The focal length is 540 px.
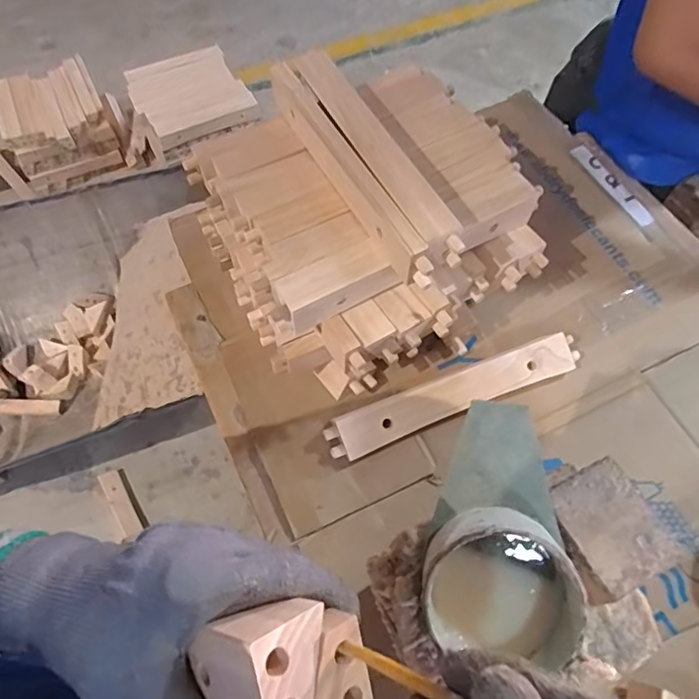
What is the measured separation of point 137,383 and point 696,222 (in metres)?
0.967

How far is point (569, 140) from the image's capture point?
72.5cm

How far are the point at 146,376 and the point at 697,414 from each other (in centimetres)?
91.4

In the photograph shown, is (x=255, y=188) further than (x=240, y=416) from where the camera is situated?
No

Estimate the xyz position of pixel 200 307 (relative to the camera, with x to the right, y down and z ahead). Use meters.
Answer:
(-0.164, -0.046, 0.594)

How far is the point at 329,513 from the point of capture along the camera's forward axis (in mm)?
496

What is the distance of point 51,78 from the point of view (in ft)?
4.761

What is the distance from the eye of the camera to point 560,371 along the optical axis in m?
0.544

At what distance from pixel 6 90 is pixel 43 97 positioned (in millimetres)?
94

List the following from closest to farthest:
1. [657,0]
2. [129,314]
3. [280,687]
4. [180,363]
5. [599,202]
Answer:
[280,687], [657,0], [599,202], [180,363], [129,314]

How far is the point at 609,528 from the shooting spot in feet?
1.041

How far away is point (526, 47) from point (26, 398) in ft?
6.749

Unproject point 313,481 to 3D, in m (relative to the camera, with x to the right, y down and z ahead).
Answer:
(-0.034, 0.124, 0.507)

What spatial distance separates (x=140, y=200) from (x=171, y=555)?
1.187 meters

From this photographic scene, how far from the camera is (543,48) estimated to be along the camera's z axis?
80.75 inches

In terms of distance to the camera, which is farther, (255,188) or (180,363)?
(180,363)

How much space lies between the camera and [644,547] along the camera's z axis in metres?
0.313

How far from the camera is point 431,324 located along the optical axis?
0.487m

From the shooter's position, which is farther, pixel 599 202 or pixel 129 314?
pixel 129 314

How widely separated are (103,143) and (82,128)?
6.1 cm

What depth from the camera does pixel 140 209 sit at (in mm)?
1264

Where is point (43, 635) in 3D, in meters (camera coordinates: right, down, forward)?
(-0.125, 0.117, 0.220)

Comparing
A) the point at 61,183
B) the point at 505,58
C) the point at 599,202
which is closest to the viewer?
the point at 599,202
